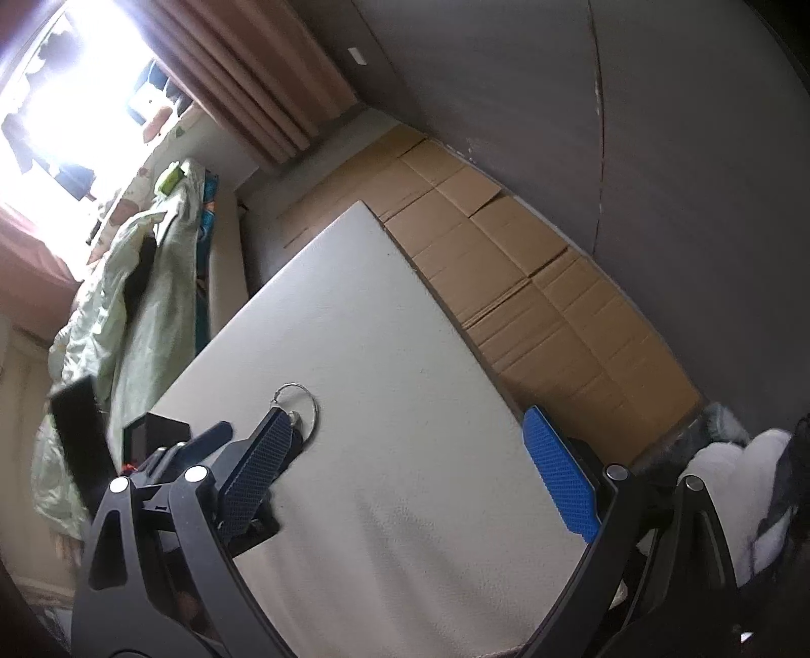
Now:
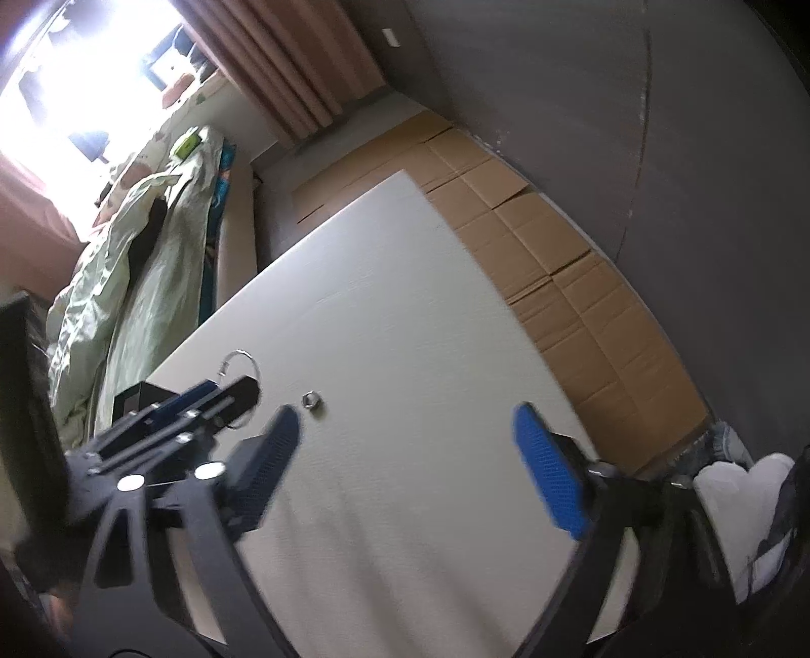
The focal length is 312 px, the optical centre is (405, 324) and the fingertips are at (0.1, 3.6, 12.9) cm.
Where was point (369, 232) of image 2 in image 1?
[335, 262]
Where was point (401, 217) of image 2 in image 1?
[359, 248]
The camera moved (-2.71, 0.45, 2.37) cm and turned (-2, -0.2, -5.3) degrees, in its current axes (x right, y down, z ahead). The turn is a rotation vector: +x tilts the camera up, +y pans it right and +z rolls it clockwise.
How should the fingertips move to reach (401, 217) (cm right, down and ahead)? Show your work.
In image 1: (359, 248)
Lens distortion: small
With the camera's turn undone = (359, 248) rotated by (2, 0.2, 5.3) degrees = (367, 232)
Disparity in x = 367 - 401 = -34 px
Pixels from centre = 367 - 405 = -38 px
Depth = (focal length * move right - pixels from centre * move ahead) / disparity = (312 * (-2.71) - (-38) * 2.37) / (-34) = (-845.52 - (-90.06)) / (-34) = -755.46 / (-34) = 22.2 cm
Right of the camera ≈ -0.3 cm
Down from the camera ≈ -8.0 cm
From the fingertips = (right, down, depth) - fingertips = (-0.3, -8.0, 22.2) - (0.1, 3.6, 12.9) = (-0.4, -11.6, 9.3) cm
Would the fingertips close on that exact spot? no
